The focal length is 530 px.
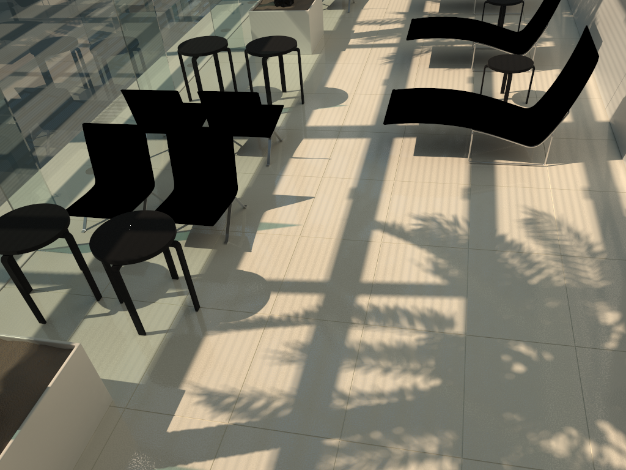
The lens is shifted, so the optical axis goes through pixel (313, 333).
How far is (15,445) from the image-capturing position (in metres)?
3.11

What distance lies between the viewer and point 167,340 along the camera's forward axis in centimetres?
448

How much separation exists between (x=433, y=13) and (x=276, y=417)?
917 centimetres

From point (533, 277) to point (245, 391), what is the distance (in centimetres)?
270

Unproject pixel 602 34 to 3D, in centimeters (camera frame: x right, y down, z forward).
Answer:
(409, -423, 753)

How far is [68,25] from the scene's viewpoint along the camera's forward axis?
5615mm

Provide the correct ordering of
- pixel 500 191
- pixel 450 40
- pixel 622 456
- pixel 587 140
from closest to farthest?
pixel 622 456, pixel 500 191, pixel 587 140, pixel 450 40

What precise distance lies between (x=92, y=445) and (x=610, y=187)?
5.51 metres

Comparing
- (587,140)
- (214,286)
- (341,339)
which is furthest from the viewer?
(587,140)

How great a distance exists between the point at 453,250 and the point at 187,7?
6057 mm

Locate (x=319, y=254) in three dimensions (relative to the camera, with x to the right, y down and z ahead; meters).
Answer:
(0.06, -0.76, 5.13)

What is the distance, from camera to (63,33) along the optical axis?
555cm

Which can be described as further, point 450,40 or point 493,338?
point 450,40

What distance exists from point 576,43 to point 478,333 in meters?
6.67

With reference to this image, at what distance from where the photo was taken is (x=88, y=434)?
381 cm

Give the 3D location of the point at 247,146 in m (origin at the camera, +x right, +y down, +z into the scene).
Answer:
(-0.82, -2.37, 6.75)

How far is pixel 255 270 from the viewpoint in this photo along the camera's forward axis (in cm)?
503

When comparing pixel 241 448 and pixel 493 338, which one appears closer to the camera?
pixel 241 448

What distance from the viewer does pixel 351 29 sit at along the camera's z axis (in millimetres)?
9507

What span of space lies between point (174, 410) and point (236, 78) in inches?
248

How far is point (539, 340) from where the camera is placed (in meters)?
4.19

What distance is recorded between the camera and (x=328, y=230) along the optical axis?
539 centimetres

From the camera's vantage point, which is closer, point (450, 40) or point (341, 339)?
point (341, 339)
